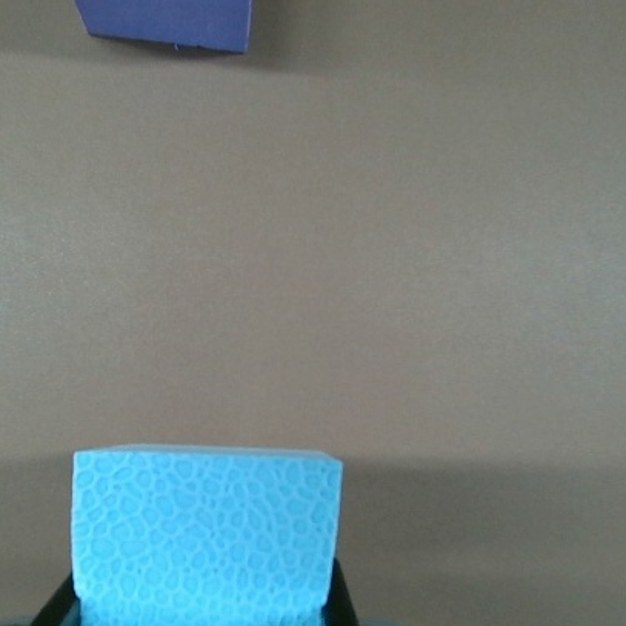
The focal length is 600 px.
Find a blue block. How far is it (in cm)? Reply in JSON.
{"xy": [211, 23], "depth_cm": 19.9}
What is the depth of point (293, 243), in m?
0.221
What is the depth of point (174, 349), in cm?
21.8
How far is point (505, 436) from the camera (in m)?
0.226
